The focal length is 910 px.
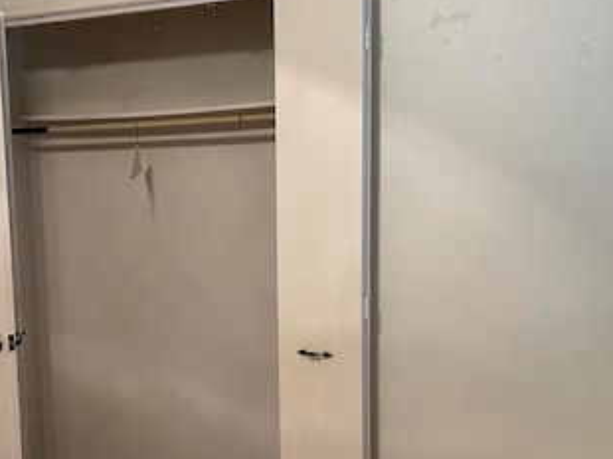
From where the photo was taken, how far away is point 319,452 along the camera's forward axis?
9.81 ft

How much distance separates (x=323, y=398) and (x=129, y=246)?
159cm

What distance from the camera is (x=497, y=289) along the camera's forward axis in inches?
113

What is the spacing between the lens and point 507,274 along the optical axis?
285 cm

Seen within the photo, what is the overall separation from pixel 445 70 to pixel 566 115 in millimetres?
380

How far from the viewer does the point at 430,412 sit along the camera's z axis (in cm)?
296

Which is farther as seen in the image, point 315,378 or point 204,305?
point 204,305

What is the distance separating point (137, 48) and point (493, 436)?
2363 millimetres

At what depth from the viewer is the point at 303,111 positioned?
2.94 meters

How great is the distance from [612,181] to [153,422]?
2398mm

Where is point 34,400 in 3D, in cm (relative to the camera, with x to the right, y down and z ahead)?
(-136, 85, 439)

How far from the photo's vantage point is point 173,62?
4.10m

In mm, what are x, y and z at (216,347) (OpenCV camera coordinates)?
(-407, 532, 4085)

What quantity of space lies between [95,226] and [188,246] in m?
0.50

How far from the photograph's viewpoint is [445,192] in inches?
114

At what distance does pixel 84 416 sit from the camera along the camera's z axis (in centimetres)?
434

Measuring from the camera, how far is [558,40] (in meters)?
2.78

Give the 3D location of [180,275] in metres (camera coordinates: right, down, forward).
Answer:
(-0.57, 0.21, 4.13)

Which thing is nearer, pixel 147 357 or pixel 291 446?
pixel 291 446

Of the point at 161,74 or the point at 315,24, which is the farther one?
the point at 161,74

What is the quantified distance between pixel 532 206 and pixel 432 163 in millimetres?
330
